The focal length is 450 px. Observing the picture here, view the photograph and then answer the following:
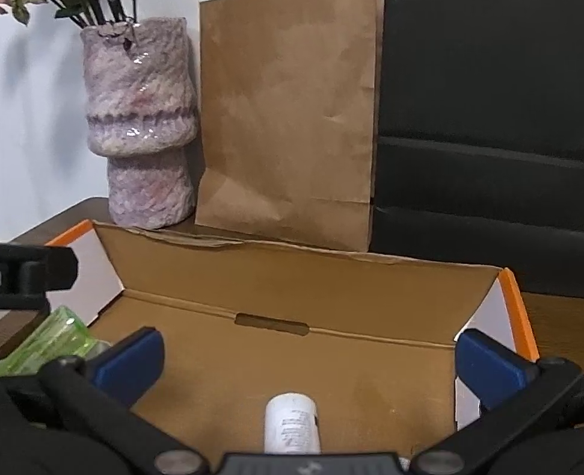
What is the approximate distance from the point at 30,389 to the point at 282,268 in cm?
24.3

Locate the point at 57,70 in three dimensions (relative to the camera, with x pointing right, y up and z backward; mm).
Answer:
(-371, 258, -596)

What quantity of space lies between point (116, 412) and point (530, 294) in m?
0.387

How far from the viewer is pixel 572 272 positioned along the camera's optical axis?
347 mm

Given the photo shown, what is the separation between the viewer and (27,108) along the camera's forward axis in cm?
64.8

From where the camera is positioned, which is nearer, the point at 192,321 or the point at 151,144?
the point at 192,321

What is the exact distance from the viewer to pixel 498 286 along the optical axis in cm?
26.3

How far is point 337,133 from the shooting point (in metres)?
0.421

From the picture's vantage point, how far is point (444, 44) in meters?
0.325

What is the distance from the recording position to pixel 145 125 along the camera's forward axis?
17.60 inches

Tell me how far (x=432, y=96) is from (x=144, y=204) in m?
0.331

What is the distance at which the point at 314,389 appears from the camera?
10.83 inches

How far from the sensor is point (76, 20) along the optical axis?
0.425 metres

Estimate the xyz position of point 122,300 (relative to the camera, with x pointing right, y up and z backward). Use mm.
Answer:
(-146, -55, -364)

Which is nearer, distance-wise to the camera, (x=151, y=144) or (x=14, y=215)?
(x=151, y=144)

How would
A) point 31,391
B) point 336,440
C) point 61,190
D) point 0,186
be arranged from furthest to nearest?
point 0,186 → point 61,190 → point 336,440 → point 31,391

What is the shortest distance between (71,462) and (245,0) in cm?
46.4

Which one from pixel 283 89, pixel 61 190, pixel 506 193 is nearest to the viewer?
pixel 506 193

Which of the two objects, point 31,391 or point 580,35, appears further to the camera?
point 580,35

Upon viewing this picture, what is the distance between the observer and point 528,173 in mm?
335

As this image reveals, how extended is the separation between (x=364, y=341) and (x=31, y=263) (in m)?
0.249

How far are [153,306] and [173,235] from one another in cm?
6.8

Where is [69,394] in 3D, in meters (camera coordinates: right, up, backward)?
(-0.042, -0.030, -0.073)
